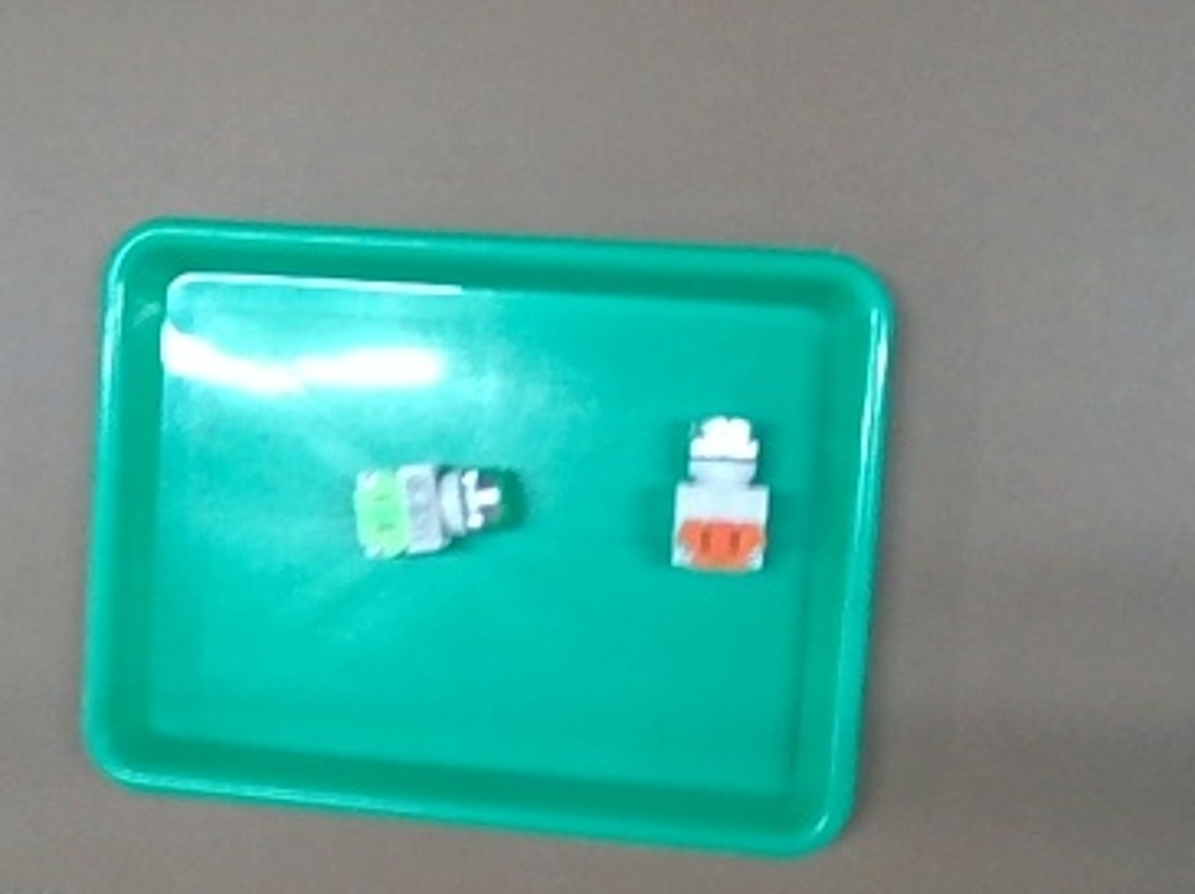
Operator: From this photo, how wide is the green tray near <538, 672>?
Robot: roughly 336 mm
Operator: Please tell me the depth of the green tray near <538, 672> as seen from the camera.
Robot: Close to 565 mm.
